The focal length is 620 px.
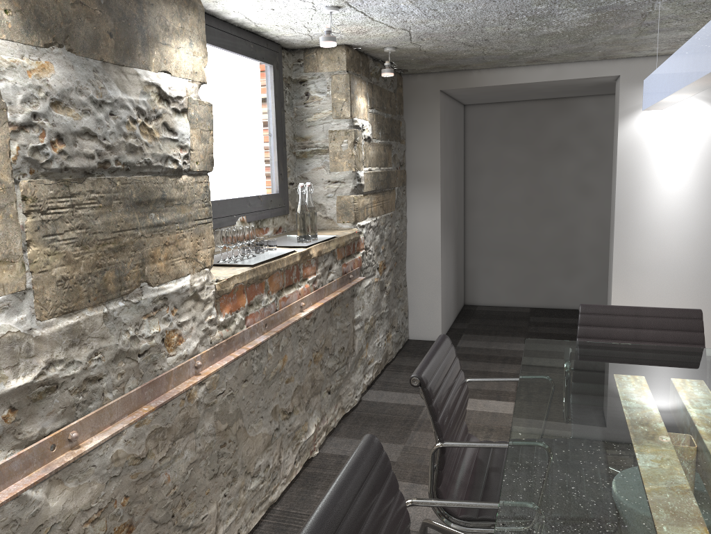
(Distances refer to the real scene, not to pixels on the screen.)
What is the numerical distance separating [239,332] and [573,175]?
14.7 ft

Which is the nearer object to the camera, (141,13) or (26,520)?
(26,520)

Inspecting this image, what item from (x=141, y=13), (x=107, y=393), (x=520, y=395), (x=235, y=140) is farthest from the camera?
(x=235, y=140)

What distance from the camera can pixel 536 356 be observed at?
7.79ft

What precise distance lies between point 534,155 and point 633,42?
215cm

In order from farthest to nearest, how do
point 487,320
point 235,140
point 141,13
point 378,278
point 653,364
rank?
1. point 487,320
2. point 378,278
3. point 235,140
4. point 653,364
5. point 141,13

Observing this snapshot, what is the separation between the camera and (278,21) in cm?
297

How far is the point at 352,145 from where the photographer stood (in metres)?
3.69

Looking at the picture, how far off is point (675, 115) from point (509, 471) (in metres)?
3.72

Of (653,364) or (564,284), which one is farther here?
(564,284)

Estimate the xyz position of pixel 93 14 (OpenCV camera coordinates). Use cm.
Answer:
(-68, -65, 159)

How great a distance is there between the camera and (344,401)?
3566 mm

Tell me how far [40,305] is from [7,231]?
0.63ft

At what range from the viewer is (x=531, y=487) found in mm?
1420

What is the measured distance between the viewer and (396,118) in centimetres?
465

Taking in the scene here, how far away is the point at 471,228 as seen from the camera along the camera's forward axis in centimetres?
623

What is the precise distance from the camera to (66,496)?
5.10ft

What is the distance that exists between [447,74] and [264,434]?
128 inches

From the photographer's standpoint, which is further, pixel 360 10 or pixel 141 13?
pixel 360 10

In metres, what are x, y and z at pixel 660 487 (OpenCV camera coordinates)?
(0.70, 0.50, 1.41)

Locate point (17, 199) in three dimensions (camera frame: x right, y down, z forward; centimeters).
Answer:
(-76, -15, 138)

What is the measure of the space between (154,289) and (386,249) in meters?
2.68

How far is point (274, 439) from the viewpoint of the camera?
266 cm
